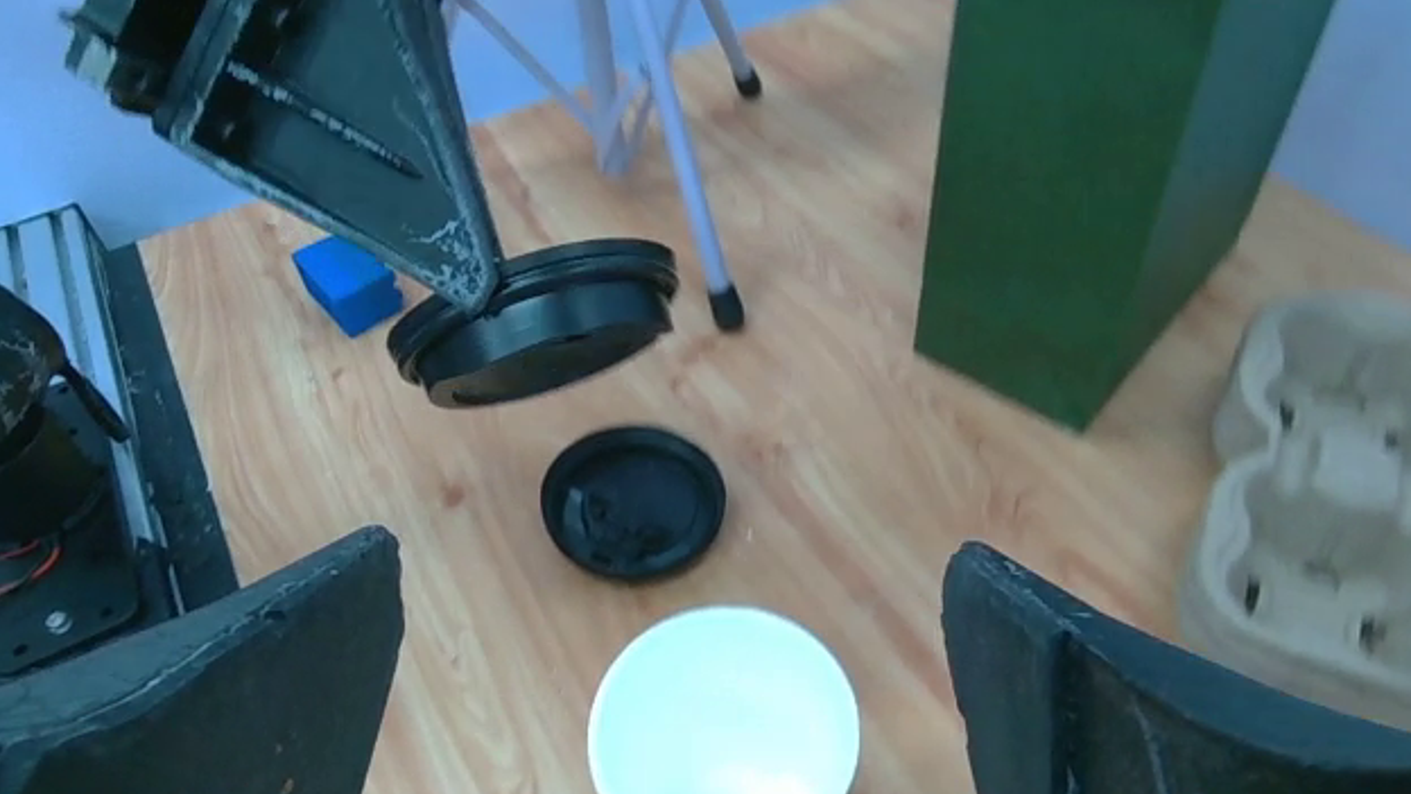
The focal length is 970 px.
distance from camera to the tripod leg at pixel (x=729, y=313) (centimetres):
58
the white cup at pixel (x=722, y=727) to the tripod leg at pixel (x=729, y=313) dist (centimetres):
31
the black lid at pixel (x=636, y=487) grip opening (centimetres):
9
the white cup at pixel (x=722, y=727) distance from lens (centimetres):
33
